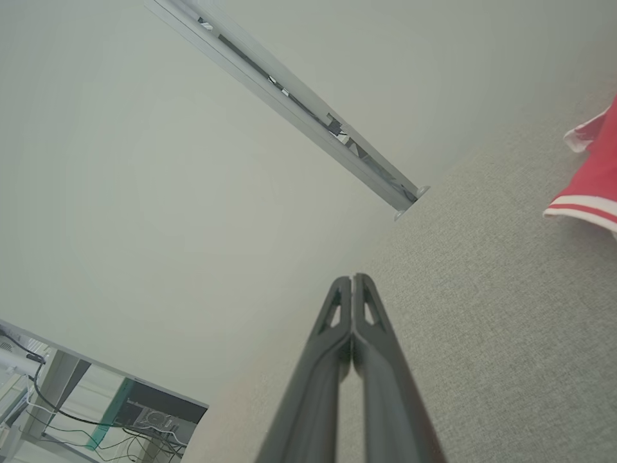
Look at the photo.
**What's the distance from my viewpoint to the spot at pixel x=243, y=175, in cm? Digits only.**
74

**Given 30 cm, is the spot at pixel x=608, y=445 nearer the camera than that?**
Yes.

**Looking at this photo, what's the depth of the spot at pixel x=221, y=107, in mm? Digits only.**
677

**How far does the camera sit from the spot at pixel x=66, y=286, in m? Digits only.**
0.92

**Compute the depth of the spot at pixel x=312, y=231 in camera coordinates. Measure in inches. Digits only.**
31

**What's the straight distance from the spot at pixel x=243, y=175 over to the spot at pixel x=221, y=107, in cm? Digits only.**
14

